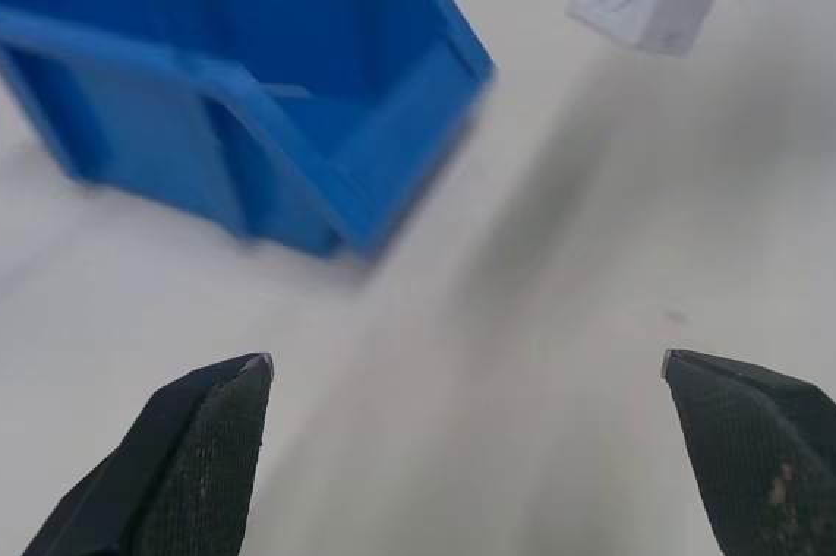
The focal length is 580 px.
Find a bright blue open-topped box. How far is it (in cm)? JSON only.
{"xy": [248, 97], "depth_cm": 17.2}
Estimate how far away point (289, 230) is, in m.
0.215
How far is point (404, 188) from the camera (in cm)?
21.2
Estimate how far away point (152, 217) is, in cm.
25.2
